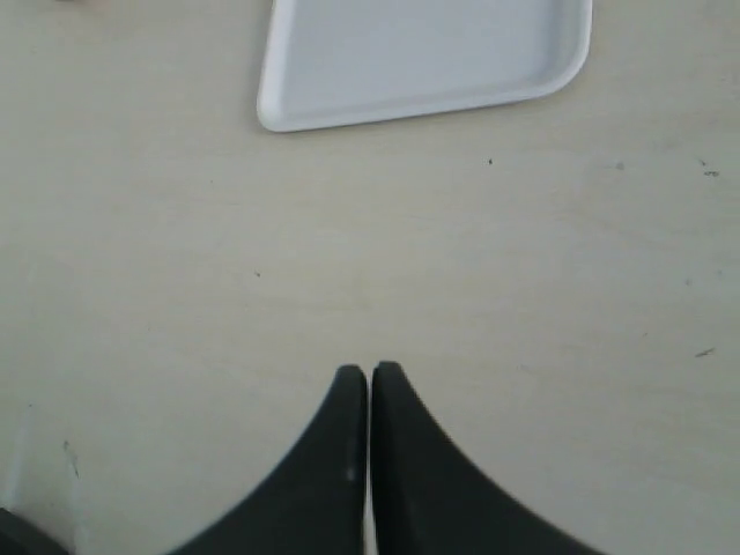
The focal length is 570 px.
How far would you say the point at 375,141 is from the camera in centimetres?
41.9

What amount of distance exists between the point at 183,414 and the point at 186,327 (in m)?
0.069

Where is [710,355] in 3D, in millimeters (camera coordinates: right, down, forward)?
(168, 49, 282)

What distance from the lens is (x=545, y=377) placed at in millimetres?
320

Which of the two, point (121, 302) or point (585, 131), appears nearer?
point (585, 131)

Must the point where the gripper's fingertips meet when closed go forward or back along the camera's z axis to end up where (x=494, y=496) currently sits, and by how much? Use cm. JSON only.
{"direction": "back", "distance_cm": 4.9}

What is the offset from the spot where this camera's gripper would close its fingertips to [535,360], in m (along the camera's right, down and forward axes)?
(0.096, 0.028, 0.204)

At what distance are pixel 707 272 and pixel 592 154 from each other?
0.296 ft

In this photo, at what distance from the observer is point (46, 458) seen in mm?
527

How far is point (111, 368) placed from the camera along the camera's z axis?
512 mm

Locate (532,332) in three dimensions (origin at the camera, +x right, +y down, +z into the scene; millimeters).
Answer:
(95, 45, 330)

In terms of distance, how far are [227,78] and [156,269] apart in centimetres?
18.5

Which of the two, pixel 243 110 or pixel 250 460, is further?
pixel 243 110

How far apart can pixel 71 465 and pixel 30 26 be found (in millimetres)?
572

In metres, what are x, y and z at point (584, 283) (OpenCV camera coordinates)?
(0.121, 0.016, 0.321)

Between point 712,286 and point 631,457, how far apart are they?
95 millimetres

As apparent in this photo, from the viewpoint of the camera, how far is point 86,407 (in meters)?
0.517

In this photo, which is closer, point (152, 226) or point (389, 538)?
point (389, 538)

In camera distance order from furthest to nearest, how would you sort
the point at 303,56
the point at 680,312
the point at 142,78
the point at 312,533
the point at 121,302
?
the point at 142,78 > the point at 121,302 > the point at 303,56 > the point at 680,312 > the point at 312,533

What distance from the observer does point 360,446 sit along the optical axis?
0.281ft

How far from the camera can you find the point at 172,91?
56.0 cm

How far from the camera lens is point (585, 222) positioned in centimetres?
32.8

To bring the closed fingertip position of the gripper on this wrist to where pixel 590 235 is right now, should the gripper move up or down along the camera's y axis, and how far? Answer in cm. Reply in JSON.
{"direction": "up", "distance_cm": 4.3}

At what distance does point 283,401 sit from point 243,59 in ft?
1.002

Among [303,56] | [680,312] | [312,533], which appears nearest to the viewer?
[312,533]

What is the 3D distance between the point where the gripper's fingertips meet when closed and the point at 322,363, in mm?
284

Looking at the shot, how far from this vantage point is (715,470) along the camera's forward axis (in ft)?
0.889
